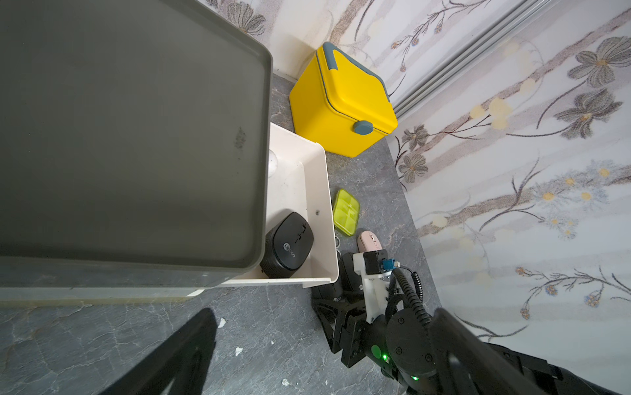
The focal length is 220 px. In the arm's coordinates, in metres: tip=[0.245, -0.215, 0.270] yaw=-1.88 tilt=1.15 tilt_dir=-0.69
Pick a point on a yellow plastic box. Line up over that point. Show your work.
Yellow plastic box: pixel (342, 113)
Spot straight below the gripper: (265, 325)
Offset right in the picture ≈ 0.158 m
Offset up in the picture ≈ 0.355 m
Picture right, in the arm's axes = (cos(yaw), sin(yaw)) = (cos(-1.88), sin(-1.88)) = (-0.304, -0.953)
Picture up, in the arm's axes = (-sin(yaw), cos(yaw)) = (0.953, -0.304)
Move = offset right × picture right + offset up × picture up = 0.158 × (-0.304, -0.953) + 0.355 × (0.953, -0.304) = (0.290, -0.258) m
Target = tip + move = (0.245, -0.215) + (0.290, -0.258) = (0.535, -0.473) m
Length of the move = √(0.290² + (-0.258)²) = 0.388 m
Lined up before moving (within 0.02 m)? 0.388 ≥ 0.02, so no
